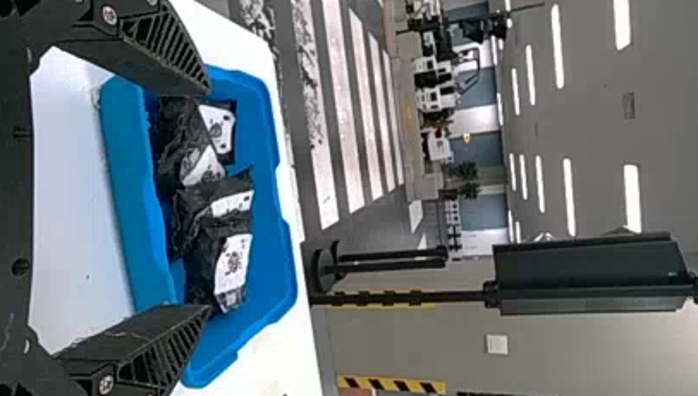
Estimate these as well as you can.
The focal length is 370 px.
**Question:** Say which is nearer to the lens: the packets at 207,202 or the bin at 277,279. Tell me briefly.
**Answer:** The packets is nearer.

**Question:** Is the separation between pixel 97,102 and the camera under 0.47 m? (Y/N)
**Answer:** Y

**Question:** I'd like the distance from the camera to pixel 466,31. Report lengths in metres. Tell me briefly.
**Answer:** It's roughly 6.24 m from the lens.

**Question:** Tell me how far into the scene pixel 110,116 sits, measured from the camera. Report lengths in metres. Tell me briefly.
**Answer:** The depth is 0.33 m.

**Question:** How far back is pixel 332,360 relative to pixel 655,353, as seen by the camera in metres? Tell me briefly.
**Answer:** Roughly 0.58 m farther from the camera.

